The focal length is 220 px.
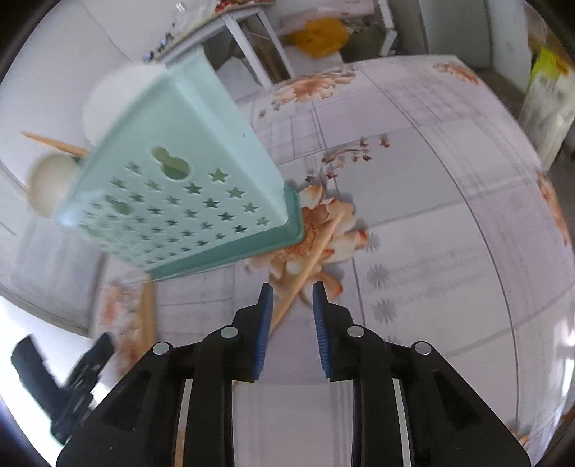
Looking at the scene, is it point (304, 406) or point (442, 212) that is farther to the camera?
point (442, 212)

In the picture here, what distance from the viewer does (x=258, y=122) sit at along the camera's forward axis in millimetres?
309

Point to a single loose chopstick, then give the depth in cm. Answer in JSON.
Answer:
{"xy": [319, 245], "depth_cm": 17.5}

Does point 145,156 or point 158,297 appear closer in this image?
point 145,156

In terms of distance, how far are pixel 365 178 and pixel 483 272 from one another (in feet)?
0.42

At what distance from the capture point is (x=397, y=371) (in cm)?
6.4

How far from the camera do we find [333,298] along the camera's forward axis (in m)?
0.15

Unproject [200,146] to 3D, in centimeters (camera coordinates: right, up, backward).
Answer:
(-4.7, 4.6, -9.9)

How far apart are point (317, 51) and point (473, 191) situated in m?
1.47

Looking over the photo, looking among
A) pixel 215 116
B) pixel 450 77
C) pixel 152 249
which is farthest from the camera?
pixel 450 77

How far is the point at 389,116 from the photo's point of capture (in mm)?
214

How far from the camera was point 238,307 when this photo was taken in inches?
6.93

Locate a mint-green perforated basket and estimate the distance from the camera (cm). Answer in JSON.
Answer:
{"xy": [187, 194], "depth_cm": 12.8}

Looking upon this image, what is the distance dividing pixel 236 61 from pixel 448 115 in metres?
1.36

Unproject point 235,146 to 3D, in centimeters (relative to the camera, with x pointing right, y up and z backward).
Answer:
(-3.2, 4.8, -11.1)

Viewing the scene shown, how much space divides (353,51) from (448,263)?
1.69 metres

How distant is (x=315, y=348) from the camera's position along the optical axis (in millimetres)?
138

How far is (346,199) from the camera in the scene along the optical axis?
186 mm

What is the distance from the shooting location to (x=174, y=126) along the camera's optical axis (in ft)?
0.28
